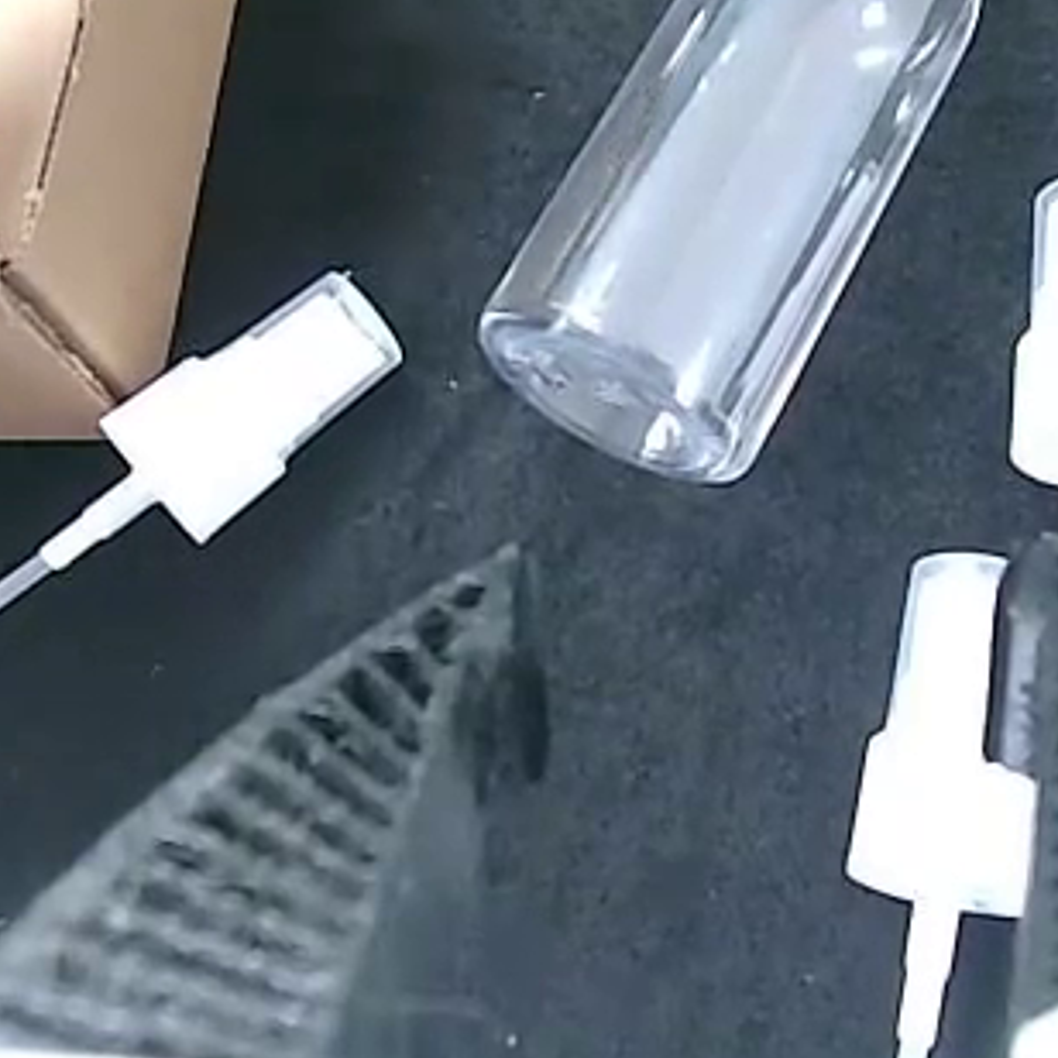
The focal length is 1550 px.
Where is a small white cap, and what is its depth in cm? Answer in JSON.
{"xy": [211, 434], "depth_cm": 21.6}
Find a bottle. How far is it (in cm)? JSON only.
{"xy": [661, 307], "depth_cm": 20.0}
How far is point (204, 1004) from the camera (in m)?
0.09
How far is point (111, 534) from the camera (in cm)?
22.6
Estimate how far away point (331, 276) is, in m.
0.23
